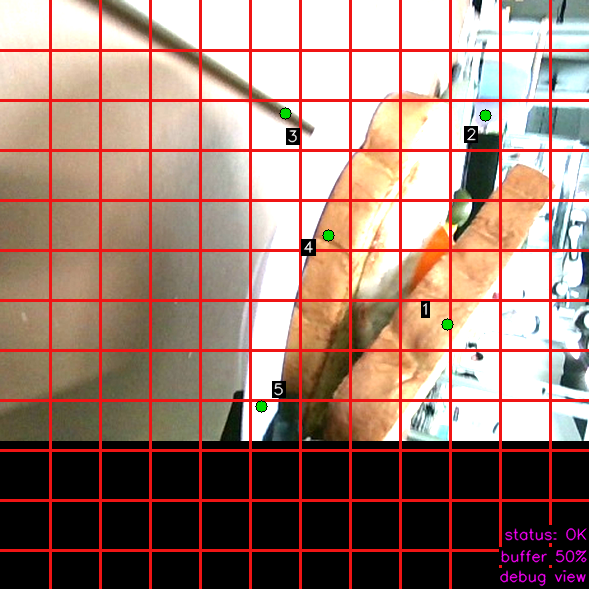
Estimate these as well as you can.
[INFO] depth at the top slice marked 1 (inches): 6.0
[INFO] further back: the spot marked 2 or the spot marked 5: spot marked 2
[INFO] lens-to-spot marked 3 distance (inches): 11.9
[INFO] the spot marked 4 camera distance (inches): 6.6
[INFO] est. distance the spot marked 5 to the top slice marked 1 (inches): 2.5
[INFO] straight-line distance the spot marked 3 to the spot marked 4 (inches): 6.0
